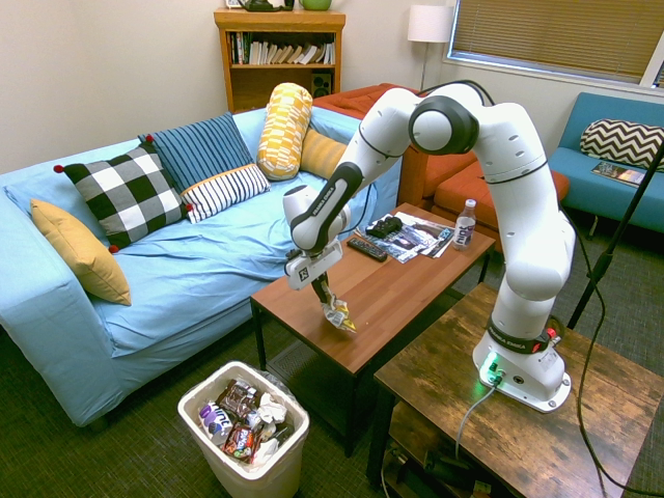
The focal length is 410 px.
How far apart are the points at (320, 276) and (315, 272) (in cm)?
3.0
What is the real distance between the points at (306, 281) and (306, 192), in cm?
24.3
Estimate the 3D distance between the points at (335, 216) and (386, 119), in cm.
23.3
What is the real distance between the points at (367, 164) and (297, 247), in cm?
34.0
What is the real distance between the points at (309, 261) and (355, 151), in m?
0.363
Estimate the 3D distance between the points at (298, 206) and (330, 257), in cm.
20.4
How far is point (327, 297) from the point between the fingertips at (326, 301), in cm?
1.9
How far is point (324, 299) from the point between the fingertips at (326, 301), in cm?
2.1
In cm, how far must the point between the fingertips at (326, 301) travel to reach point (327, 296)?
2.2
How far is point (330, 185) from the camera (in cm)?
89.0
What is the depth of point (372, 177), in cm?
88.5
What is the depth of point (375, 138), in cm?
83.0
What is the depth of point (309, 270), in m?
1.121
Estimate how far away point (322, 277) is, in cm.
117.1
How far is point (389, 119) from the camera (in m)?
0.802
